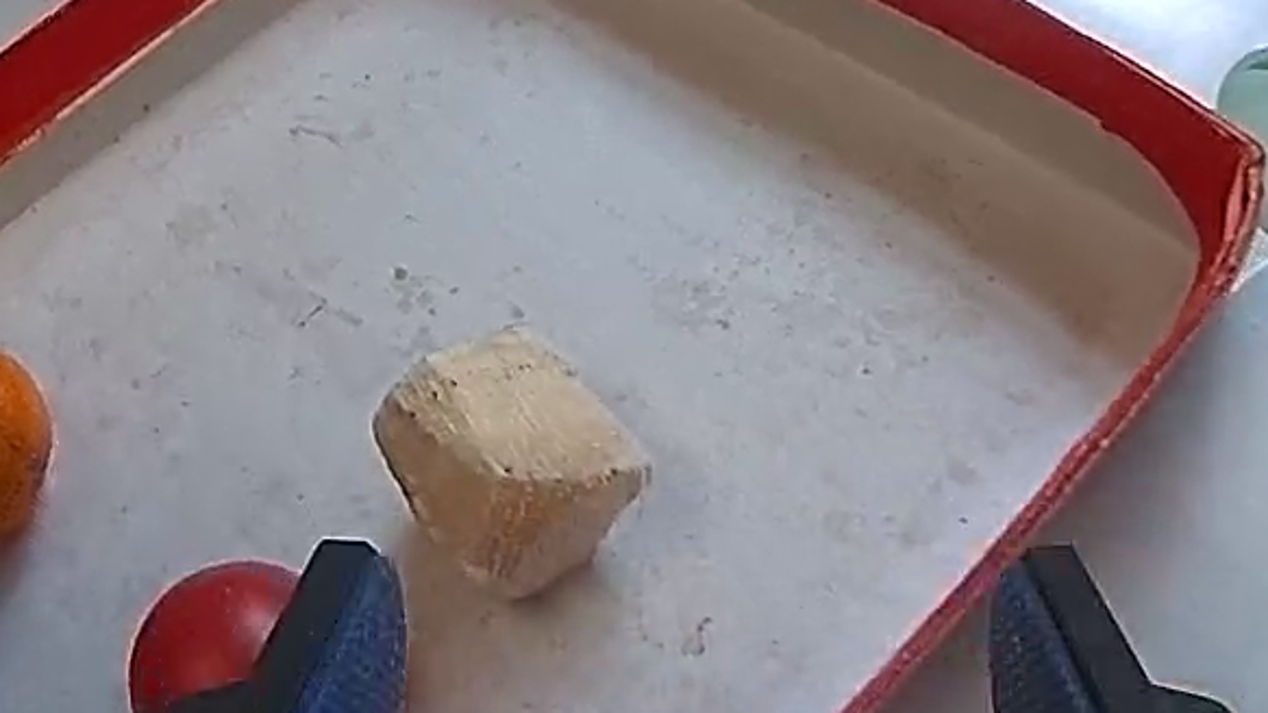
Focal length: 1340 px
To move the tray @ column 864, row 235 to the centre of the picture, should it be slid left or right? left
With x set to the beige block @ column 501, row 453's center column, would img[:, x:] contain the red tomato @ column 199, row 638's center? no
